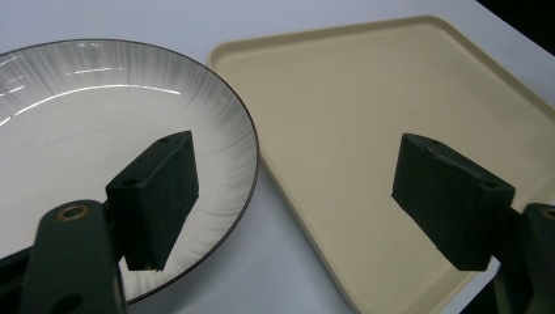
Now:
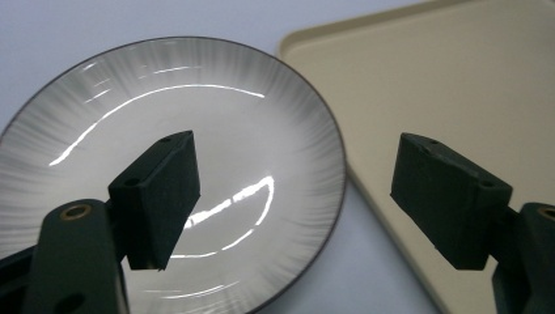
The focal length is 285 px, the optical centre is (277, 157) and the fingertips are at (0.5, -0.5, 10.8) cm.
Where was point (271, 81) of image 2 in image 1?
[198, 86]
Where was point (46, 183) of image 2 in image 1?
out of view
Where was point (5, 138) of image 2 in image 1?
out of view
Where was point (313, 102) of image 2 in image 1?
[235, 106]
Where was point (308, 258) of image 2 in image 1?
[216, 241]
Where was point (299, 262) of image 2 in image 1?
[207, 245]
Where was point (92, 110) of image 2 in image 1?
[6, 105]
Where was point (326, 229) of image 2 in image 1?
[235, 217]
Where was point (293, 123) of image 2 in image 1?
[218, 125]
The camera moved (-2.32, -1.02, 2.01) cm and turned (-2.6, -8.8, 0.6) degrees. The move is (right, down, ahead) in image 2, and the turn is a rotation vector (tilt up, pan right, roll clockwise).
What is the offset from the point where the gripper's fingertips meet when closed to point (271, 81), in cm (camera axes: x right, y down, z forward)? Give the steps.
Same point in image 1: (198, 86)
Lens distortion: small
With the camera's turn undone = (198, 86) rotated by (2.6, 8.8, -0.6) degrees = (242, 75)
Parallax in x = 242 - 271 = -29 px
Pixels from centre = 242 - 277 = -35 px
Depth = (focal length × move right - pixels from centre × move ahead) / parallax = (285 × (-2.32) - (-35) × 2.01) / (-29) = (-661.2 - (-70.35)) / (-29) = -590.85 / (-29) = 20.4 cm
Right of the camera = (x - centre x) × depth / focal length = (271 - 277) × 20.4 / 285 = -0.4 cm
Down from the camera = (y - centre y) × depth / focal length = (81 - 157) × 20.4 / 285 = -5.4 cm
From the fingertips = (right, down, depth) - fingertips = (-0.4, -5.4, 20.4) - (0.5, -0.5, 10.8) = (-0.9, -4.9, 9.6) cm
Would the fingertips close on that exact spot? no
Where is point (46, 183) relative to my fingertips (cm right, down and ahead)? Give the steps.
Same point in image 1: out of view, so can't triangulate
Estimated depth ≈ 15.6 cm
Right of the camera ≈ -12.8 cm
Down from the camera ≈ 1.4 cm
From the fingertips = (right, down, depth) - fingertips = (-12.8, 1.4, 15.6) - (0.5, -0.5, 10.8) = (-13.3, 1.9, 4.8) cm
Would the fingertips close on that exact spot? no
